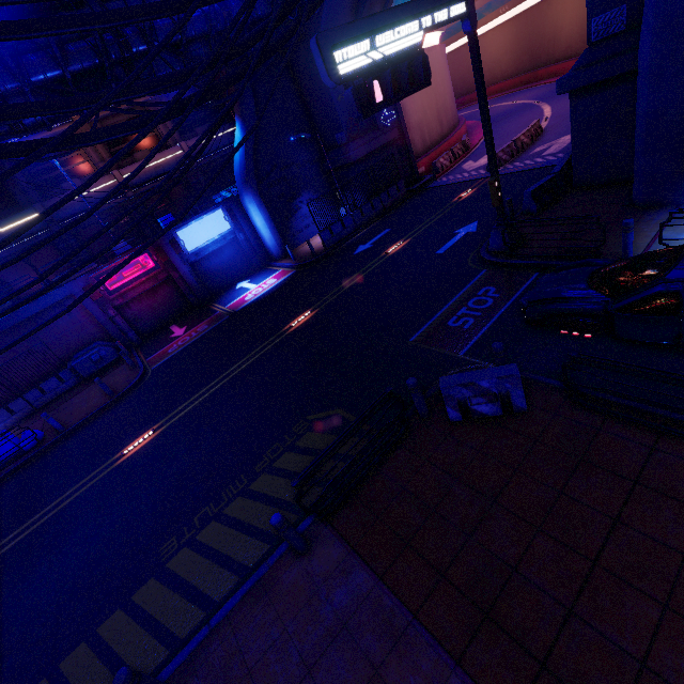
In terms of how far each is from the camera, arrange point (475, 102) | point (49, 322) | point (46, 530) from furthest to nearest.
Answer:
point (475, 102), point (46, 530), point (49, 322)

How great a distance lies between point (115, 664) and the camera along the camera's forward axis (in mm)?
6105

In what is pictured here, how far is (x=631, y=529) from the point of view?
15.1ft

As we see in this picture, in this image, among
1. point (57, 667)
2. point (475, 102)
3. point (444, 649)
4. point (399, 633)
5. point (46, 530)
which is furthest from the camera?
point (475, 102)

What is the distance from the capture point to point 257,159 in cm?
2150

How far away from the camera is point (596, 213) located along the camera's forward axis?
1157 cm

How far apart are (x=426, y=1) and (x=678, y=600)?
11.8 meters

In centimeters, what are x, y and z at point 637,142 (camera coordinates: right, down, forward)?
(871, -587, 1008)

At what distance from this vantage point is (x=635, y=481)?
5016 millimetres

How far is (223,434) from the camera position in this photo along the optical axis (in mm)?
10320

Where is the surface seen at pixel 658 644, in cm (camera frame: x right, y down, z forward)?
(346, 330, 373)

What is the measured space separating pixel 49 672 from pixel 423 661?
7.24 meters

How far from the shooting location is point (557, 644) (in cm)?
403

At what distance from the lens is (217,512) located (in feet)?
26.2

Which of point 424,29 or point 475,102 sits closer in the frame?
point 424,29

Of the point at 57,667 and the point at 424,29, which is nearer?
the point at 57,667

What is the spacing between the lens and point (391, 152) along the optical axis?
23.4m

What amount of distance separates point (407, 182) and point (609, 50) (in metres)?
14.9

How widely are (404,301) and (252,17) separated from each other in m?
15.4

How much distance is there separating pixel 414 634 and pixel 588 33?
17.2 meters

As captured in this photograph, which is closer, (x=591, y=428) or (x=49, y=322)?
(x=49, y=322)

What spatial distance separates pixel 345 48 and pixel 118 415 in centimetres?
1507

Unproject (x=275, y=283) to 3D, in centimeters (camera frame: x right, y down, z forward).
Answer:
(-395, -345, 2023)
